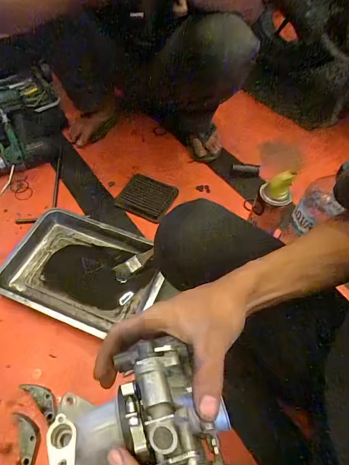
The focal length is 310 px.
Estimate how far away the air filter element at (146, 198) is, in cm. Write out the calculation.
Opposite edges: (123, 187), (170, 207)
Real span ≈ 14.0 cm
Span in pixels = √((170 - 123)² + (207 - 187)²) = 51 px
Distance = focal length · real span / span in pixels = 310 · 14.0 / 51 = 85.1 cm
